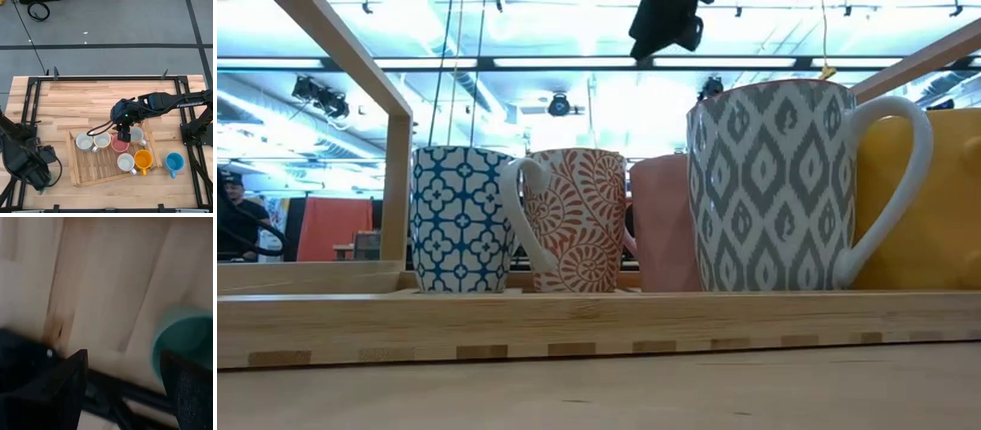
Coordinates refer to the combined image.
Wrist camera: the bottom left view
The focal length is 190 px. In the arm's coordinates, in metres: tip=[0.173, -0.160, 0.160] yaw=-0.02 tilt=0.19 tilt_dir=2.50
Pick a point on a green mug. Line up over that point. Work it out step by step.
Green mug: pixel (202, 347)
Going straight down, the gripper lands at: (135, 309)
Offset right in the image ≈ 0.099 m
Offset up in the image ≈ -0.052 m
Image right, in the arm's axes = (cos(yaw), sin(yaw)) = (cos(-0.02), sin(-0.02)) = (1.000, -0.020)
Image up, in the arm's axes = (-sin(yaw), cos(yaw)) = (0.020, 1.000)
Move = offset right × image right + offset up × image up = 0.099 × (1.000, -0.020) + (-0.052) × (0.020, 1.000) = (0.098, -0.054) m
Target = tip + move = (0.173, -0.160) + (0.098, -0.054) = (0.271, -0.214) m
Distance to move = √(0.098² + (-0.054)²) = 0.112 m
Lined up before the move (within 0.02 m)? 0.112 ≥ 0.02, so no
